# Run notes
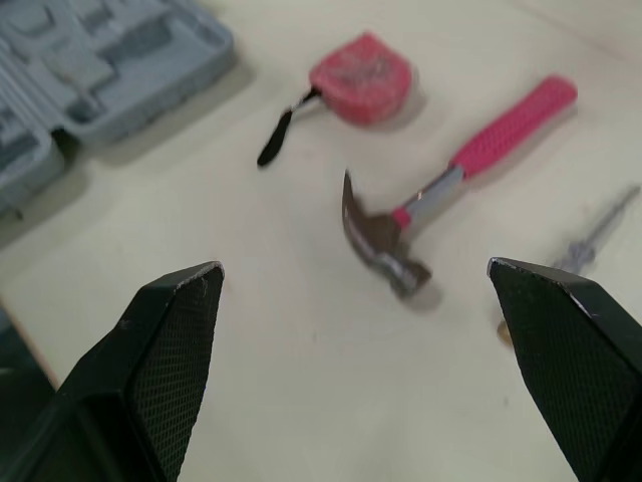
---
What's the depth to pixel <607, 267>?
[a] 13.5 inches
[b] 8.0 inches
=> b
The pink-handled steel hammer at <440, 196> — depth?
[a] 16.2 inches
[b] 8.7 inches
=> b
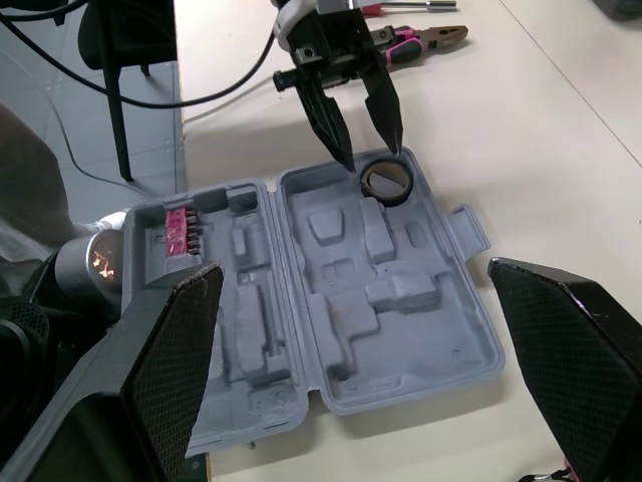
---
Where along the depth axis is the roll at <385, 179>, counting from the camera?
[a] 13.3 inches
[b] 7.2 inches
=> a
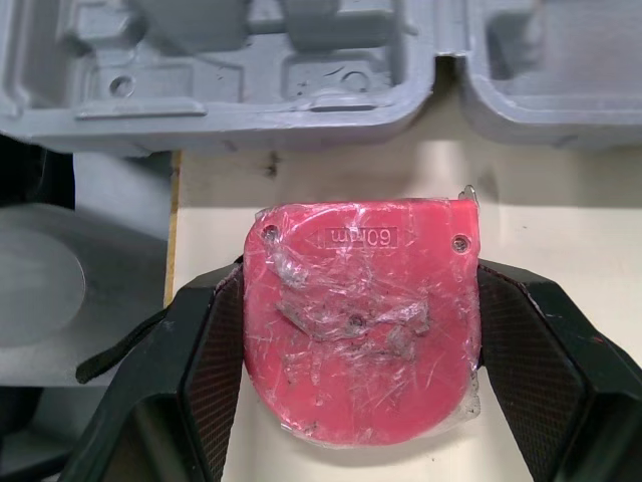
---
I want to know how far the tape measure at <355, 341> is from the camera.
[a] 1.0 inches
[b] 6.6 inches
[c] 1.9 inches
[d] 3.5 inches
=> d
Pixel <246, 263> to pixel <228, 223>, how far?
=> 0.8 inches.
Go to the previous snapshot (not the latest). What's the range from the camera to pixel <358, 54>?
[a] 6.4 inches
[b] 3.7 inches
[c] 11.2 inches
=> c
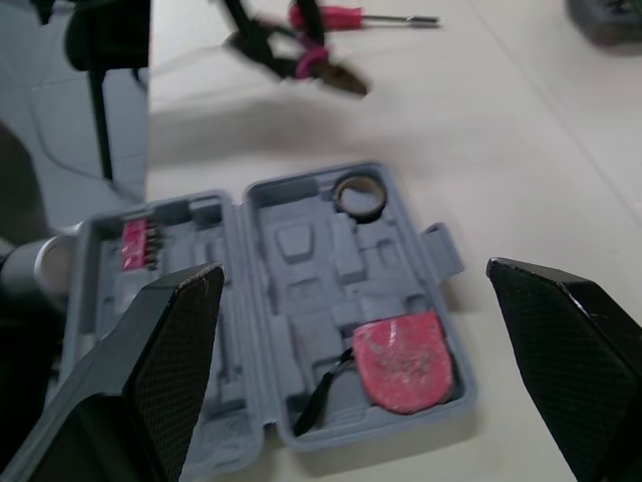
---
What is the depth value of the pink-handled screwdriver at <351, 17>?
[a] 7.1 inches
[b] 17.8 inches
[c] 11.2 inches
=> b
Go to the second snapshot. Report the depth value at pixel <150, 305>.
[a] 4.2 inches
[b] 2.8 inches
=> b
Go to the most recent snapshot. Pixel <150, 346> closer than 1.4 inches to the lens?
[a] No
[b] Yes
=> a
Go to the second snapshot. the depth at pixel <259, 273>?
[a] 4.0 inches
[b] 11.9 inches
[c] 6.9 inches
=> b
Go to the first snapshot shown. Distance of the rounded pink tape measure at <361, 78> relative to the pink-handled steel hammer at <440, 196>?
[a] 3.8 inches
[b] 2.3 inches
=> a
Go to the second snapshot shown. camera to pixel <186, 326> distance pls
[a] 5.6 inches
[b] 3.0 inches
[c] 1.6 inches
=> b
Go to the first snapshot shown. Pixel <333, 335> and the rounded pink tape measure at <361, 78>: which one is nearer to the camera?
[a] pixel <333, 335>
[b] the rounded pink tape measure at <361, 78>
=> a
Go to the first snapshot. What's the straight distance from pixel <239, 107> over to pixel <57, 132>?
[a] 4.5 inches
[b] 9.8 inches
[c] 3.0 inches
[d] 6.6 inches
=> a
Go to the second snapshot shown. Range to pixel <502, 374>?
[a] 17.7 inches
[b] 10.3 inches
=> b
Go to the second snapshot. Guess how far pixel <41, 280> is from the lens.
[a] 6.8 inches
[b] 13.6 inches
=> b
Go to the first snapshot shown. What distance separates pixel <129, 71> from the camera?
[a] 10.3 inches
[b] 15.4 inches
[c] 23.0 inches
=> a
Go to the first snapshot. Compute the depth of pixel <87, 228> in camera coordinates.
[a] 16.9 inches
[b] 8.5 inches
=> b
